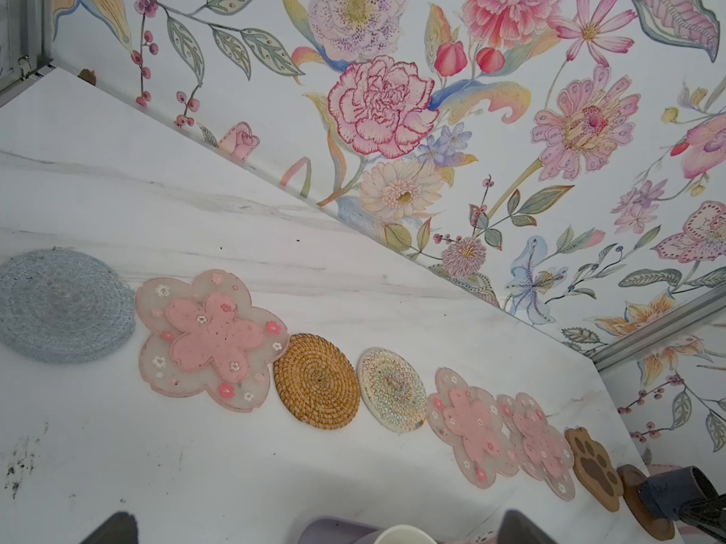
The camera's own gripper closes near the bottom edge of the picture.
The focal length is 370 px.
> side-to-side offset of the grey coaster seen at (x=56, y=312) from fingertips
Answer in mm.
left by 209 mm
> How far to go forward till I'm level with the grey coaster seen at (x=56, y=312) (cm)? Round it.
22 cm
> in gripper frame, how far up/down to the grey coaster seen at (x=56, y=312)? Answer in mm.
down by 41 mm
